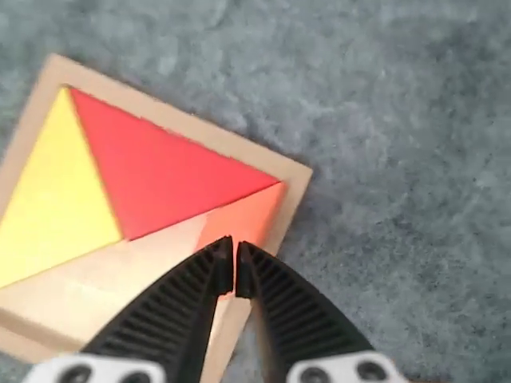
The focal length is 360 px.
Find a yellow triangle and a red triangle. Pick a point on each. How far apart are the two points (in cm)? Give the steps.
Yellow triangle: pixel (57, 219), depth ≈ 15.6 cm
Red triangle: pixel (164, 179), depth ≈ 15.5 cm
Offset in the image plane ≈ 4.9 cm
Depth offset = 15.6 - 15.5 = 0.1 cm
Total distance = √(offset in the image plane² + depth offset²) = √(4.9² + 0.1²) = 4.9 cm
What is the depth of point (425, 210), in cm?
16.7
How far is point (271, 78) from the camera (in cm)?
16.5
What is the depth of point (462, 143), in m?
0.166
